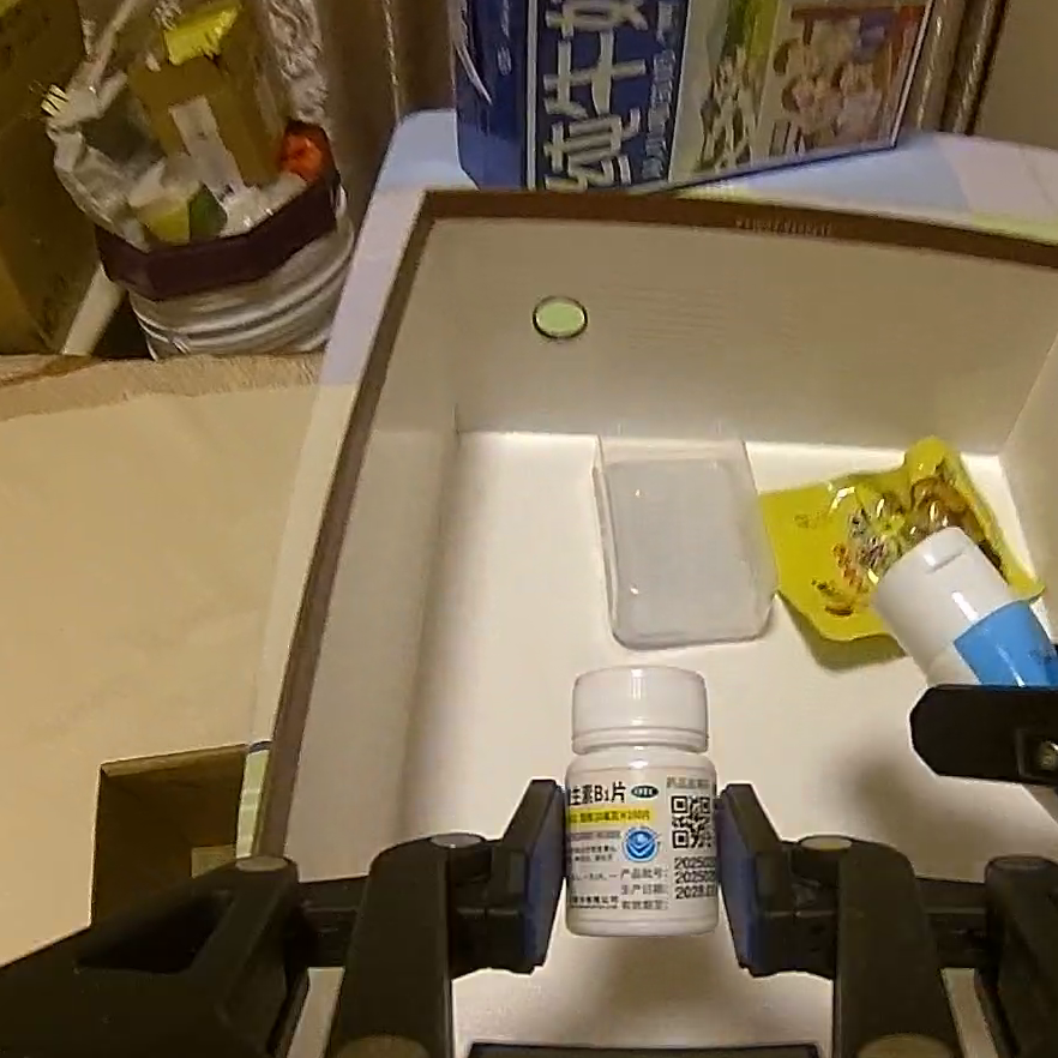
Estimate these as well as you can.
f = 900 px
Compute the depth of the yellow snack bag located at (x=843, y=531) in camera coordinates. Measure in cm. approximately 33.1 centimetres
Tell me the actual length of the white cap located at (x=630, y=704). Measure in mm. approximately 22 millimetres
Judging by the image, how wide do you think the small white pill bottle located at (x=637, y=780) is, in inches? approximately 0.9 inches
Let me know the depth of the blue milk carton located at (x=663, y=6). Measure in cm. approximately 37.5 centimetres
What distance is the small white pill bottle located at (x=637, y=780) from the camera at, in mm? approximately 137 millimetres
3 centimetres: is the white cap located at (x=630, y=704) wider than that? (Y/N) N
